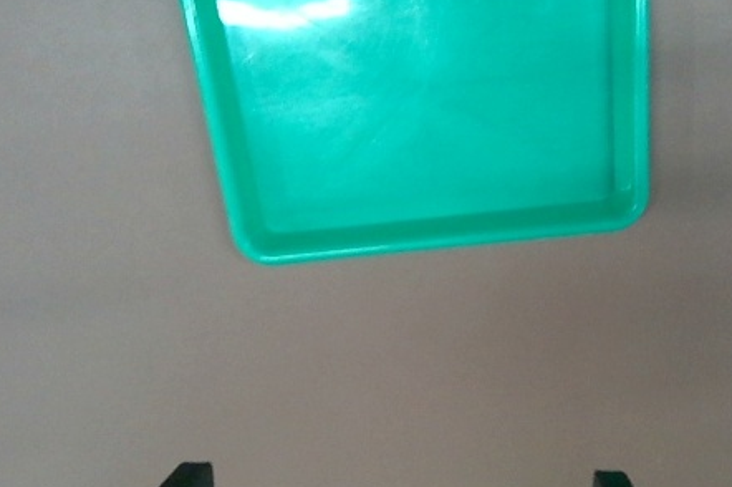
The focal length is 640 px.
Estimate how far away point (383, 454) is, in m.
0.620
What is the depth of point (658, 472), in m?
0.630
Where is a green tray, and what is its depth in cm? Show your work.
Location: (424, 91)
Endpoints: (205, 104), (649, 51)
Size in pixels = √((649 - 205)² + (104 - 51)²) = 447 px
Real size ≈ 33.5 cm
Depth = focal length · real size / size in pixels = 640 · 33.5 / 447 = 48.0 cm
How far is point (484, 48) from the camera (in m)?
0.494
